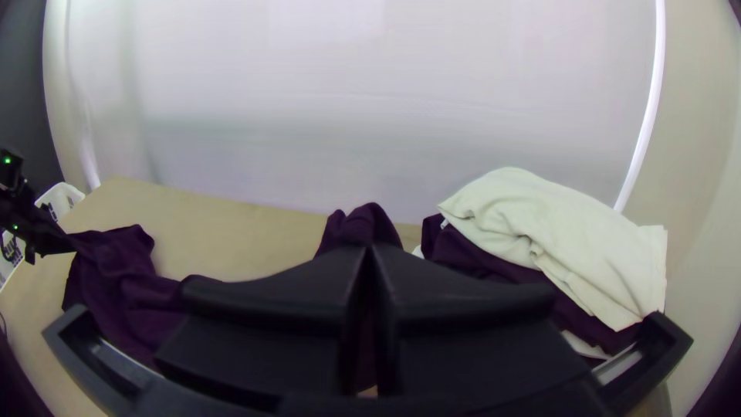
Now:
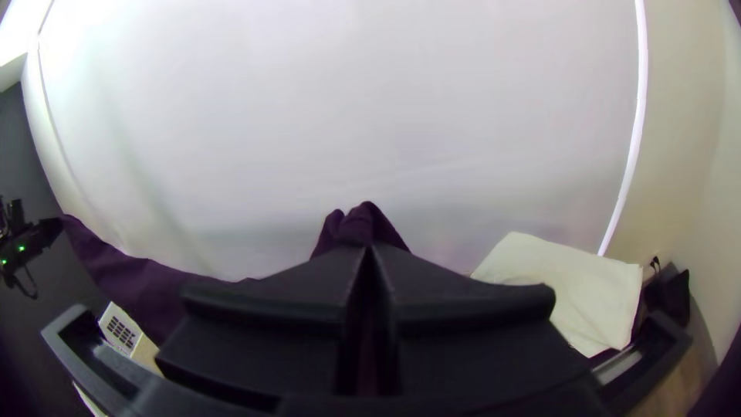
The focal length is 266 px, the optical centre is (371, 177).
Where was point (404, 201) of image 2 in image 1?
[383, 116]
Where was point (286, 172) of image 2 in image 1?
[269, 53]
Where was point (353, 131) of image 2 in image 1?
[352, 21]
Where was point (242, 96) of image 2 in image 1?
out of view
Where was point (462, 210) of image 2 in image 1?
[447, 149]
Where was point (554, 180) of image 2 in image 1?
[554, 150]
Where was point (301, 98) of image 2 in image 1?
out of view
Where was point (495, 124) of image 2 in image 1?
[501, 58]
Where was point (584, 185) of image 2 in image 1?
[584, 172]
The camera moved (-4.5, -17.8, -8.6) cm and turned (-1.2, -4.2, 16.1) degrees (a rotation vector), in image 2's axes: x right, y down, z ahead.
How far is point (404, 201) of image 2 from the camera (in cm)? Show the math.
Match in image 1: (383, 116)
Lens distortion: small
Corrected for the turn = (383, 116) rotated by (1.2, 4.2, -16.1) degrees = (384, 106)
Disparity in y = 106 − 201 = -95 px
Pixels from centre = 106 − 177 = -71 px
Depth = (focal length × move down − pixels from centre × move ahead) / disparity = (266 × (-17.8) − (-71) × (-8.6)) / (-95) = (-4734.8 − 610.6) / (-95) = -5345.4 / (-95) = 56.3 cm
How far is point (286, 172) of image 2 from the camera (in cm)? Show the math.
Match in image 1: (269, 53)
Lens distortion: too large to triangulate
Estimated depth ≈ 54.1 cm
